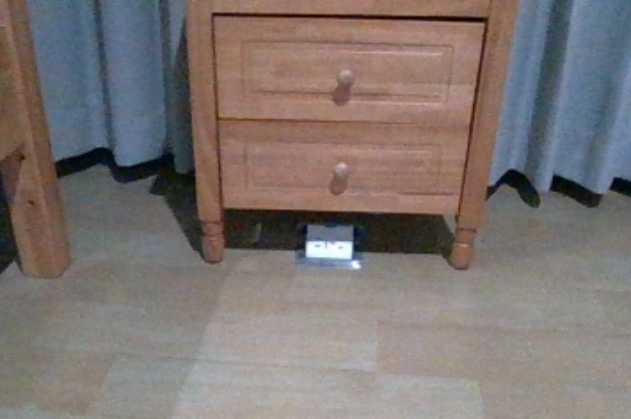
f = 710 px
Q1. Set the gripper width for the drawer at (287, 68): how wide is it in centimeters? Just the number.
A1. 13.9

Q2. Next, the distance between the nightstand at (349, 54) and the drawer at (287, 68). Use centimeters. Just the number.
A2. 9.1

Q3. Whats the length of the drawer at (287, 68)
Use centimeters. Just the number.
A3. 37.2

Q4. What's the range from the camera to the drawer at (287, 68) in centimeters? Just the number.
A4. 102.2

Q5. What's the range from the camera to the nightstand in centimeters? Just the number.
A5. 100.6

